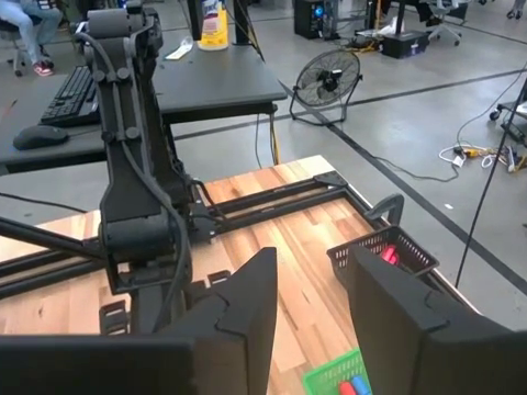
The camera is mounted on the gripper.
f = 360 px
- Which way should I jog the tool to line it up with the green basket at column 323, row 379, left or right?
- right
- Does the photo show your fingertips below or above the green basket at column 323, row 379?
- above
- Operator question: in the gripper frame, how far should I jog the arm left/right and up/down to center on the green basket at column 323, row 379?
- right: 4.5 cm, down: 32.2 cm
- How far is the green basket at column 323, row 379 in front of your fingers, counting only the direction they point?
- 25.1 cm
